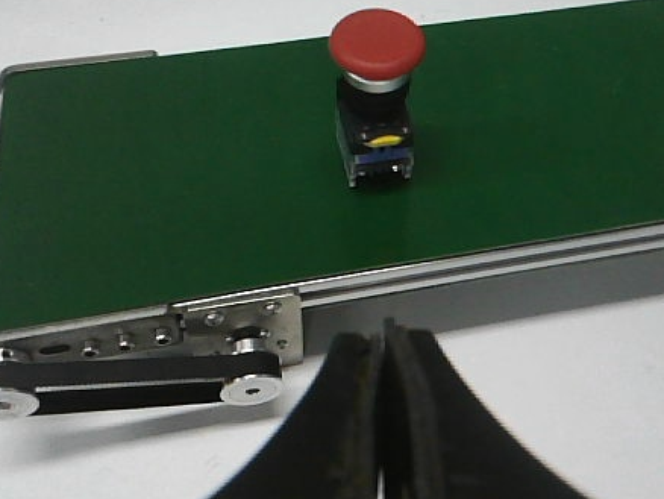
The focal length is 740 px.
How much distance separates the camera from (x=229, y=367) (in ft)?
1.049

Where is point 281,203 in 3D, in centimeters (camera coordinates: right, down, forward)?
(-2.3, -2.1, 33.9)

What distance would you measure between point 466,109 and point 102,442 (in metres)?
0.234

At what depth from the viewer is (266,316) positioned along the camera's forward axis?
32.5 cm

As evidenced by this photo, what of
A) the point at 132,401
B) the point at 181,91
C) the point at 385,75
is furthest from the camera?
the point at 181,91

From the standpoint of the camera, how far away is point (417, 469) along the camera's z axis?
82 millimetres

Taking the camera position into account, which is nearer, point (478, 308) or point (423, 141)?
point (423, 141)

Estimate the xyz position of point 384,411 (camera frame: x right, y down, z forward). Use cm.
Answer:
(0.8, 2.4, 11.1)

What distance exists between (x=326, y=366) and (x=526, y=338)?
0.939 feet

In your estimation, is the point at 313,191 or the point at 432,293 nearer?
the point at 313,191

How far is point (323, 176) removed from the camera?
0.347m

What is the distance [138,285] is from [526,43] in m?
0.238

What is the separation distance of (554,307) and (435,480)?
1.062 ft

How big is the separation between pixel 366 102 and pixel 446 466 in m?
0.237

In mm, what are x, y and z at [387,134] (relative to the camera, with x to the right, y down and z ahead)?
(23, -48, 310)

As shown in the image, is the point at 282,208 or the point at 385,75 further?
the point at 282,208

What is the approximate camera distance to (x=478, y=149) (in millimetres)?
354

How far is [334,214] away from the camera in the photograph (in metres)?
0.335

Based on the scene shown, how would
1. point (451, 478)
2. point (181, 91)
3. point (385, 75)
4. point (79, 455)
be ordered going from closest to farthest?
1. point (451, 478)
2. point (385, 75)
3. point (79, 455)
4. point (181, 91)

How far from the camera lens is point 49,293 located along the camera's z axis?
31.6cm

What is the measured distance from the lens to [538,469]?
0.077m

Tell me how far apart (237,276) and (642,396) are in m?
0.201

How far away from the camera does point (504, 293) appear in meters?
0.388
